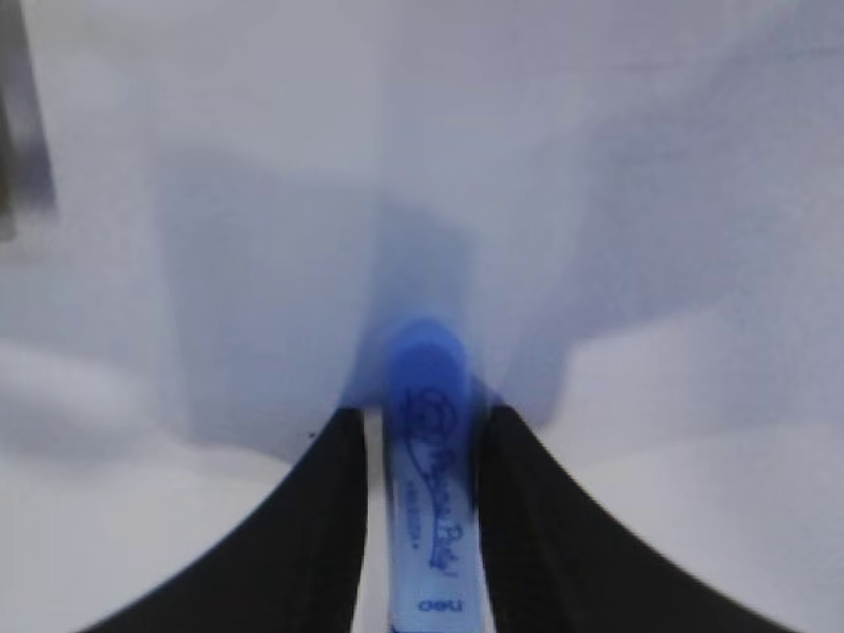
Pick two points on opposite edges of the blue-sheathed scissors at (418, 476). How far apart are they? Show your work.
Real size ≈ 1.4 cm
Opposite edges: (386, 477), (469, 475)
Size in pixels = √((469 − 386)² + (477 − 475)²) = 83 px
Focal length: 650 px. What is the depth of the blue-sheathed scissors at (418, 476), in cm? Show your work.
Distance from the camera = focal length × real size / size in pixels = 650 × 1.4 / 83 = 11.0 cm
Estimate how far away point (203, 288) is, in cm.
10.5
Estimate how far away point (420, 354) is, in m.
0.11
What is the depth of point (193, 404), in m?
0.12
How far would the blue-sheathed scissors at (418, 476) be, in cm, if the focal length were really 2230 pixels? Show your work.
Distance from the camera = focal length × real size / size in pixels = 2230 × 1.4 / 83 = 37.6 cm
